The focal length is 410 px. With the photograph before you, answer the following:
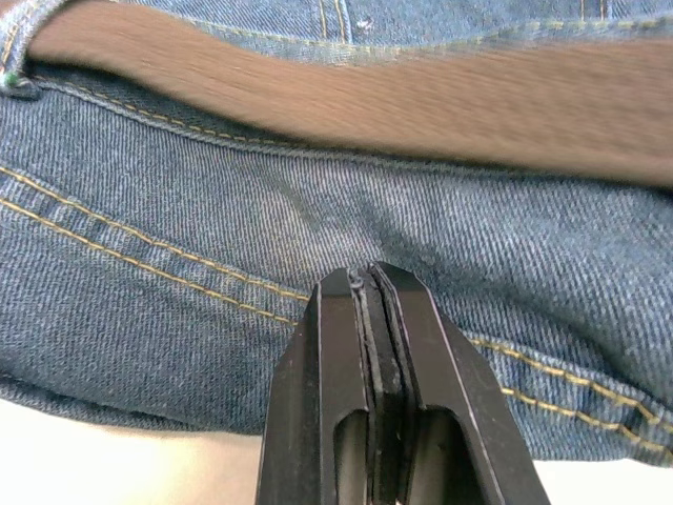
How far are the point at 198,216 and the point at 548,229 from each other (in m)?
0.08

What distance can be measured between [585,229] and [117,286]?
105 millimetres

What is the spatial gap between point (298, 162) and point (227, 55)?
0.04 m

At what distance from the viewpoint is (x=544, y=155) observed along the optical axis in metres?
0.09

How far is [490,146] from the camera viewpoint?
0.293ft

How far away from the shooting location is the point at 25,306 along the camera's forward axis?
9.4cm

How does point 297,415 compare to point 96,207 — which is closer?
point 297,415

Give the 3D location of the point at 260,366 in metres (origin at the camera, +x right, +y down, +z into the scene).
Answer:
(-0.017, 0.028, 0.098)

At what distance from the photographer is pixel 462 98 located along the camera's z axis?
0.309 ft

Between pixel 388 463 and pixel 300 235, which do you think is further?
pixel 300 235

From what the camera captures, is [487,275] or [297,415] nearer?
[297,415]

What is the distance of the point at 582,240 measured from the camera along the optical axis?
0.268 ft

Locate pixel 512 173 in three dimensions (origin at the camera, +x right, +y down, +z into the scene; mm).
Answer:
(40, -17, 90)

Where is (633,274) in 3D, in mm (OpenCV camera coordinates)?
(56, 5, 76)

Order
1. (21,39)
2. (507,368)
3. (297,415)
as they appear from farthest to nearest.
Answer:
(21,39)
(507,368)
(297,415)

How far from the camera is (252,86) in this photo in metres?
0.11

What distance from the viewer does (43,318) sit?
0.09 m

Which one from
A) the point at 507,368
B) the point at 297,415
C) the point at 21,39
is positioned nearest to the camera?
the point at 297,415

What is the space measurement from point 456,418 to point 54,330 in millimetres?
89

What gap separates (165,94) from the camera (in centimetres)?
11.3

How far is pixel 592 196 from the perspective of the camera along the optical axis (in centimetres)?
8.6

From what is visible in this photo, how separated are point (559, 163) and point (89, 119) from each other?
0.12 meters
